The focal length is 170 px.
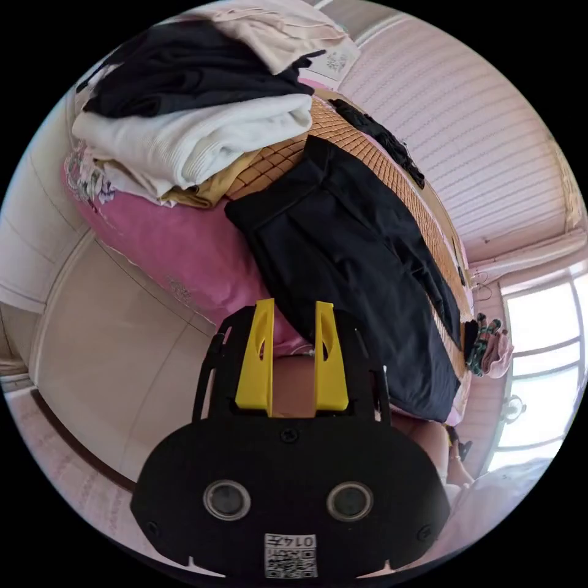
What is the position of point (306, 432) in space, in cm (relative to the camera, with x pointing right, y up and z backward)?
(0.3, -4.3, -4.7)

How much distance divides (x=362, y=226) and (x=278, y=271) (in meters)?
0.197

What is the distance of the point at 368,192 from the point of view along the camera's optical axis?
31.1 centimetres

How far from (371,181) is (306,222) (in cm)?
24.2

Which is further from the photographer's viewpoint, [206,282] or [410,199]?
[410,199]

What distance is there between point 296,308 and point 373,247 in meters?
0.204

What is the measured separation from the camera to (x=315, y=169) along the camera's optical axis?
10.22 inches

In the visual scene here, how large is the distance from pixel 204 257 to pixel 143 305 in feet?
2.077

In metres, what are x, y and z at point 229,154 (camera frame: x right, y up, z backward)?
(-0.074, 0.162, -0.143)

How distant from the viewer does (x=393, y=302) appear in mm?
325

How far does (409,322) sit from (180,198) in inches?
19.78

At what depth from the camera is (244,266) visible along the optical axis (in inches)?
9.01

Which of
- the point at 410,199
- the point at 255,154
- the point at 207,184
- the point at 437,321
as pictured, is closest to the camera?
the point at 207,184

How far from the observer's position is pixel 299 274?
227mm

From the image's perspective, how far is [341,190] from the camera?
0.285 m

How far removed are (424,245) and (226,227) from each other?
0.539 m

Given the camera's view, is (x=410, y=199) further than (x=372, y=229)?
Yes

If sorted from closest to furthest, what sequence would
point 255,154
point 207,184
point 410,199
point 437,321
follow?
point 207,184 < point 255,154 < point 437,321 < point 410,199

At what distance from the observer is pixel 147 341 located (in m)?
0.542

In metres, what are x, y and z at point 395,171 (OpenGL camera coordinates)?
(0.532, 0.686, -0.678)

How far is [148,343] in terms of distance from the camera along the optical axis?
54.2 centimetres

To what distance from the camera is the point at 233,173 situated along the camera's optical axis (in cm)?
21.8

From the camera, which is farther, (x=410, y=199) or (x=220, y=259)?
(x=410, y=199)
